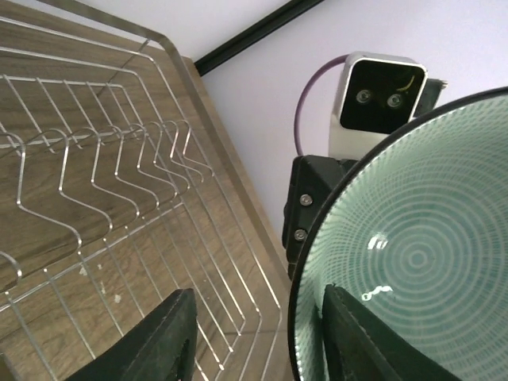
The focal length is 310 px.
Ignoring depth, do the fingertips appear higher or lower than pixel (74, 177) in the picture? The fingertips are lower in the picture.
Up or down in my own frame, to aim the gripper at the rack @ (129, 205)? Go down.
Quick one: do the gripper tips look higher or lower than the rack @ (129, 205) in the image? In the image, the gripper tips appear lower than the rack @ (129, 205).
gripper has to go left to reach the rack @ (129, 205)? Yes.
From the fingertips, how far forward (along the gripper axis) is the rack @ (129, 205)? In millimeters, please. Estimated 256mm.
